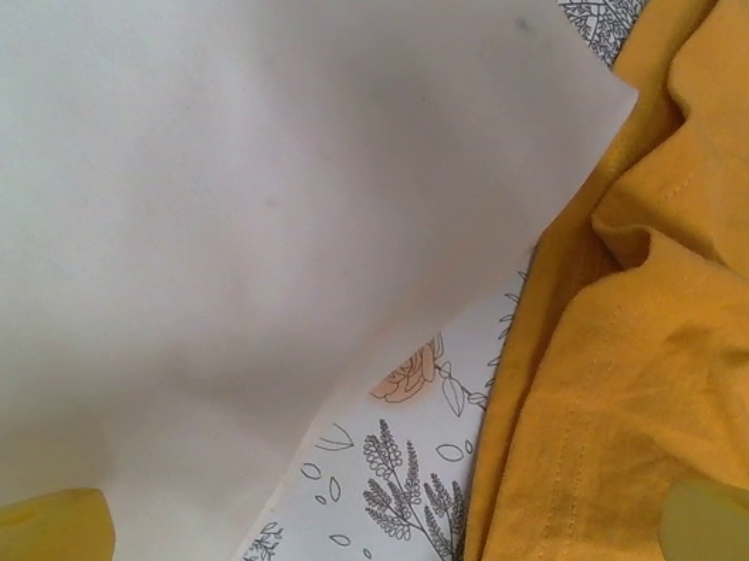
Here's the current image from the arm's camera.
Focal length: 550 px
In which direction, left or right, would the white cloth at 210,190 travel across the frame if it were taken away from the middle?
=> left
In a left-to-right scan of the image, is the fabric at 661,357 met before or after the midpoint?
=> after
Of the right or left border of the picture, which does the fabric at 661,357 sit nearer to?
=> right
